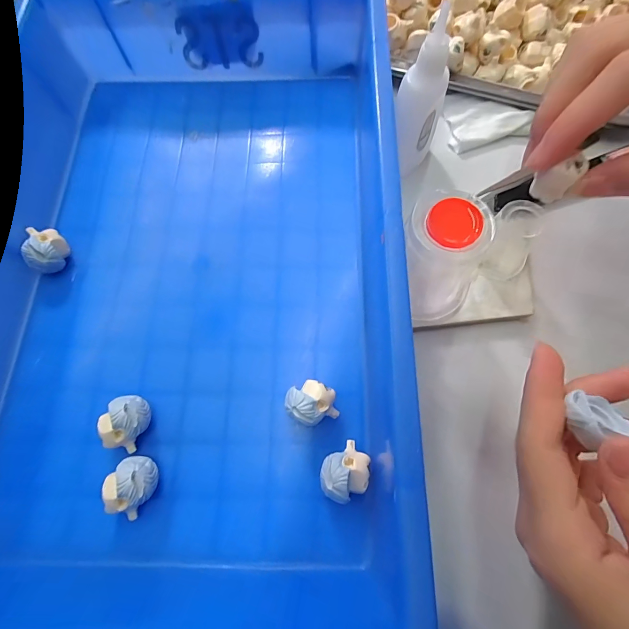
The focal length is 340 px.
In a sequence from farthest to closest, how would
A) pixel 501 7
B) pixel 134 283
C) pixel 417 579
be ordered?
1. pixel 501 7
2. pixel 134 283
3. pixel 417 579

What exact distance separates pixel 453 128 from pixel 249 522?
30.4cm

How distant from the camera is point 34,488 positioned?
183 mm

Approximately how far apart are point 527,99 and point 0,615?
415 mm

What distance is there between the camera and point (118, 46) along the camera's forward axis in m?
0.26

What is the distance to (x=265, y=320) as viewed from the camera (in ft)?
0.71

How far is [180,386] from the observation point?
0.670 feet

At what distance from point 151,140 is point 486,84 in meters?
0.26

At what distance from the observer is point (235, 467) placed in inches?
7.45

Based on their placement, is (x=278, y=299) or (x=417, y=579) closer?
(x=417, y=579)

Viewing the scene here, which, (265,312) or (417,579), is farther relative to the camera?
(265,312)

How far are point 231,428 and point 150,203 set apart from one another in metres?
0.17

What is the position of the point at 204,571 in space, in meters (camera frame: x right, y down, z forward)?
(-0.055, 0.128, 0.168)

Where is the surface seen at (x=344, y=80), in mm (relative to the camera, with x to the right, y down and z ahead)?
(24, -192, 276)

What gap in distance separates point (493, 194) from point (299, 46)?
18.4cm

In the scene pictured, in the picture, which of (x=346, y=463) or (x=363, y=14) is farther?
(x=363, y=14)

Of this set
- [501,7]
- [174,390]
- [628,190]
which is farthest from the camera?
[501,7]

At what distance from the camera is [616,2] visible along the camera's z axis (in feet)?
0.89

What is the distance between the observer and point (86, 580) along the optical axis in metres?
0.15

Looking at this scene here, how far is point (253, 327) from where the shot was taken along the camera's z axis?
8.48 inches

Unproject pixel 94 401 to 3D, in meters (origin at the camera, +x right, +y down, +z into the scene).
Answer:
(-0.129, 0.051, 0.198)

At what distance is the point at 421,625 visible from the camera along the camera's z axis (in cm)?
11.8

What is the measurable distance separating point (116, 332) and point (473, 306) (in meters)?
0.23
